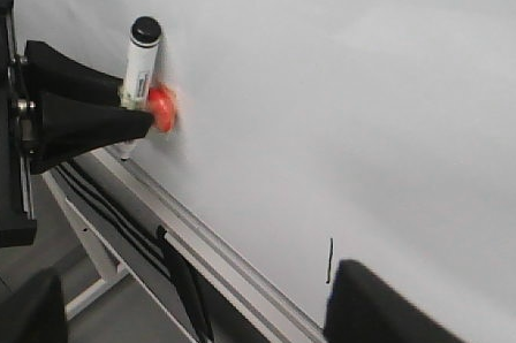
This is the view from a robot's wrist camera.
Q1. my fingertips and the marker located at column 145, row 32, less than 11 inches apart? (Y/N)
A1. Y

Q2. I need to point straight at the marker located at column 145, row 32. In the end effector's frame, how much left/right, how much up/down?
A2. 1.0 inches to the left, 1.1 inches up

